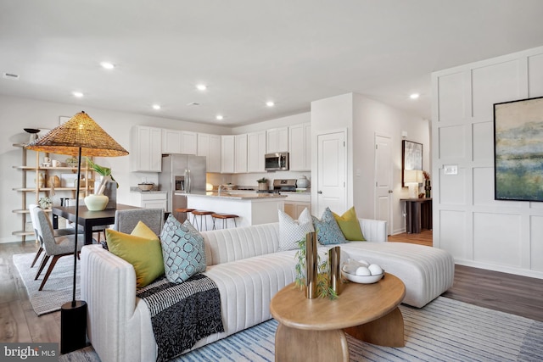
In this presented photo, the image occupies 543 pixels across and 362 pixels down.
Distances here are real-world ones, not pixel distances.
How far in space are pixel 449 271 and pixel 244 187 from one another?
241 inches

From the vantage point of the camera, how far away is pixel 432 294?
2779 millimetres

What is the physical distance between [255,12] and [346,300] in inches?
103

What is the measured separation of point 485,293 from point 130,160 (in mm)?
6777

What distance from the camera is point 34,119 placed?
19.3ft

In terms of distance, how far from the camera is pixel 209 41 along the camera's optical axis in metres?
3.50

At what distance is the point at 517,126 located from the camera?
3719 millimetres

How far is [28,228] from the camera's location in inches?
230

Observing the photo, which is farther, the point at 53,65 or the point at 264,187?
the point at 264,187

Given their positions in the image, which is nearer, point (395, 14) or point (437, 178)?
point (395, 14)

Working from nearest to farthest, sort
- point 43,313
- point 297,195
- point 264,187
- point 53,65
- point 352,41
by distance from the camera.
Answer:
1. point 43,313
2. point 352,41
3. point 53,65
4. point 297,195
5. point 264,187

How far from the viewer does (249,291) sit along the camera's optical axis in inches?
90.2

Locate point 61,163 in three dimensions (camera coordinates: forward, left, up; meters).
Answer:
(6.02, 4.07, 0.35)

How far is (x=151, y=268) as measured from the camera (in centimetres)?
215

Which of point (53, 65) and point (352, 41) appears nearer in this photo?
point (352, 41)

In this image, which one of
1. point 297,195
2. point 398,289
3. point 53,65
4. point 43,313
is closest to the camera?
point 398,289

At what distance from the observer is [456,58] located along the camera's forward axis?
13.1 feet

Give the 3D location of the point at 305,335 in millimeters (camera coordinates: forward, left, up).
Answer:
(1702, -188, -846)

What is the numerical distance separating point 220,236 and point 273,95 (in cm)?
356

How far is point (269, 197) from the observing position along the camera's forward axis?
16.6ft

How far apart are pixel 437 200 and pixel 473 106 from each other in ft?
4.42

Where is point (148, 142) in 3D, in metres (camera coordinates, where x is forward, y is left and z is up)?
(7.01, 2.79, 0.86)

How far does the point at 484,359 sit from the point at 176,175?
247 inches
